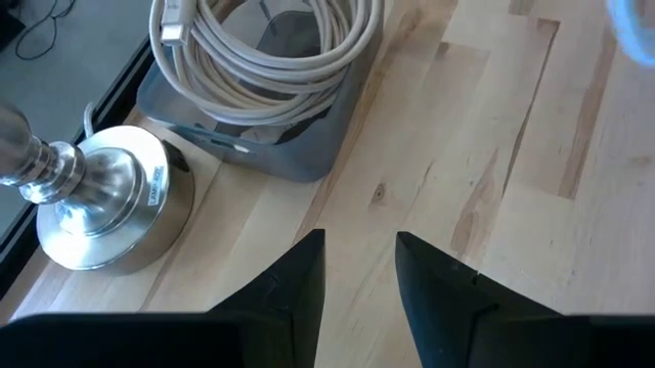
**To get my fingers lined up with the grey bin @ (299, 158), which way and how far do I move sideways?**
3.3 cm to the left

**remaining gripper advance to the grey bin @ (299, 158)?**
13.2 cm

